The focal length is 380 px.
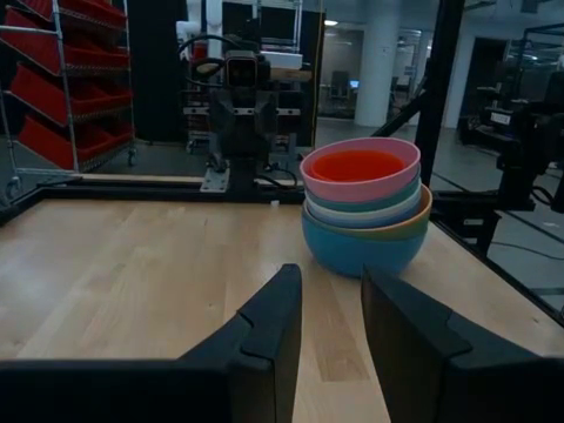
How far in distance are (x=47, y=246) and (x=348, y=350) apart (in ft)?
1.441

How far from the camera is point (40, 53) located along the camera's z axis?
2.607 meters

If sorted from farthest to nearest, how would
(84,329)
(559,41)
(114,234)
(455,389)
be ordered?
(559,41) > (114,234) > (84,329) > (455,389)

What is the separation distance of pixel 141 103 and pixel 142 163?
2.695ft

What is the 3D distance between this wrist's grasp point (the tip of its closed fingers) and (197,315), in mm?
327

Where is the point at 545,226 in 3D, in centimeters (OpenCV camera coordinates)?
(210.6, 11.7, 290.7)

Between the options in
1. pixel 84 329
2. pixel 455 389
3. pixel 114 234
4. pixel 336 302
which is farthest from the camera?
pixel 114 234

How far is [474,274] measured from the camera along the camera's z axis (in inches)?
20.48

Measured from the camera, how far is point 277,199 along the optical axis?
77.3 cm

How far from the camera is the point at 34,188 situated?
2.356ft

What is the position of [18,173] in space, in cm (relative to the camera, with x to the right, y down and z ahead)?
(-197.4, -28.6, 293.3)

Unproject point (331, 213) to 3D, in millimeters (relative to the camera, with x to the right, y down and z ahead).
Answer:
(59, 2, 447)

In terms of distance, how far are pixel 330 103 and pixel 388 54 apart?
103.4cm

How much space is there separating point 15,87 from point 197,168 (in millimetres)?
1524

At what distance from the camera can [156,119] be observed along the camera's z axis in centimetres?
428.7

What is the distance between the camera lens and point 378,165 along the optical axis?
0.519m

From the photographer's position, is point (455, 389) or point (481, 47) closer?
point (455, 389)

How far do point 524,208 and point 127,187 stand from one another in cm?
86.1

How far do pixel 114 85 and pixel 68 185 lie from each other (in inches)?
127.40

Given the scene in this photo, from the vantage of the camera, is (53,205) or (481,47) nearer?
(53,205)

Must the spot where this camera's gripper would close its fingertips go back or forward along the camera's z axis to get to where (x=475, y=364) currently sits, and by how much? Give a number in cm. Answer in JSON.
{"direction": "back", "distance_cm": 5.5}

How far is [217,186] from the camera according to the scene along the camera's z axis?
0.777m

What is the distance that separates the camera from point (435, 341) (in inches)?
2.46

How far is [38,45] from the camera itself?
2.593 metres

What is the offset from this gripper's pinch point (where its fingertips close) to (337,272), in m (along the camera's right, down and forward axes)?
(0.059, 0.060, 0.393)

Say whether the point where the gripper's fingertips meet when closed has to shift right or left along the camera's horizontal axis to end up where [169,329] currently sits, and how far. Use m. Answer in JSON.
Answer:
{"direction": "left", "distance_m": 0.127}

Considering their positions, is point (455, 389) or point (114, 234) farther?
point (114, 234)
